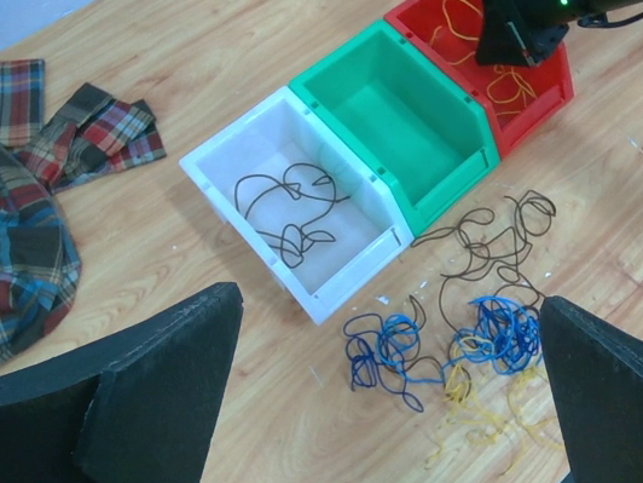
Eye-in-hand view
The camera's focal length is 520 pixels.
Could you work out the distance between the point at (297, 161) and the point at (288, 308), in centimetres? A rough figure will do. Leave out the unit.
15

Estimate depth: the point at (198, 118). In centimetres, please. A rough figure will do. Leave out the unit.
57

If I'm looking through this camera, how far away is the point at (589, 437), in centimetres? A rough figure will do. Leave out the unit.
10

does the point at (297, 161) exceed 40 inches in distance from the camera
No.

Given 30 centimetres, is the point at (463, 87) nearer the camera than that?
No.

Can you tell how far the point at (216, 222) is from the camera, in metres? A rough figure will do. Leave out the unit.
0.53

